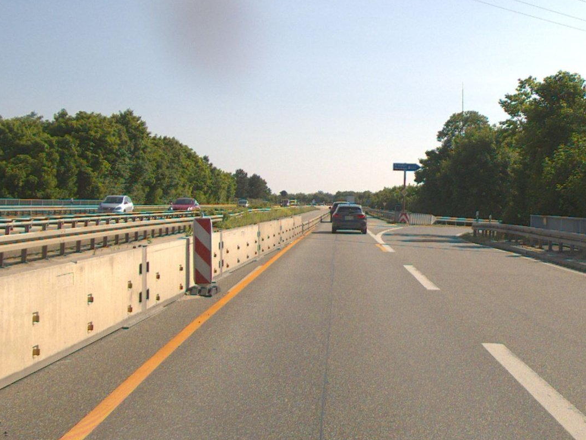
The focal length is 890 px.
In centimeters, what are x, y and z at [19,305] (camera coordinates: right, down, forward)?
(-225, 67, 758)

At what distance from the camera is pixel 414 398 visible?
22.7 ft

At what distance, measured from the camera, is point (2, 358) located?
7.22 metres

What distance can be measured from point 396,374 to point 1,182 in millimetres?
70641

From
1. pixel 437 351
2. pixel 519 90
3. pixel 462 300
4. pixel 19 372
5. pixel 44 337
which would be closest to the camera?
pixel 19 372

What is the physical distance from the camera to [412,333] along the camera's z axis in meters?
10.4

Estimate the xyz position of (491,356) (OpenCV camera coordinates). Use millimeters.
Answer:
(2012, 1322, 8924)

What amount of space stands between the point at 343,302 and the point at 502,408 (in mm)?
6924

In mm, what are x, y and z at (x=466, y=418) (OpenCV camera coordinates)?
(1277, 1394, 6500)

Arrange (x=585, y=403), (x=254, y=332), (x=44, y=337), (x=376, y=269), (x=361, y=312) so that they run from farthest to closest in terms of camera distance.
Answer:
(x=376, y=269) → (x=361, y=312) → (x=254, y=332) → (x=44, y=337) → (x=585, y=403)

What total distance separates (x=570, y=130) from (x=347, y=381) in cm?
3554

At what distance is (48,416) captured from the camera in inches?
256

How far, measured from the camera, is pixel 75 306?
892 centimetres

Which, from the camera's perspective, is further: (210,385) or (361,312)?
(361,312)

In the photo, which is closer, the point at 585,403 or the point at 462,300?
the point at 585,403

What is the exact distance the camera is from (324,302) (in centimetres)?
1352

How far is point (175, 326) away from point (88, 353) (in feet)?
6.42

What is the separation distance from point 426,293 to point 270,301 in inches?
114

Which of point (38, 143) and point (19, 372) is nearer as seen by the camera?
point (19, 372)

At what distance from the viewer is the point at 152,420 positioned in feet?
20.6

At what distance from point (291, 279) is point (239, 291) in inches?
97.5

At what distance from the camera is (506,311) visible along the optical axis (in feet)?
40.8

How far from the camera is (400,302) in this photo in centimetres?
1345
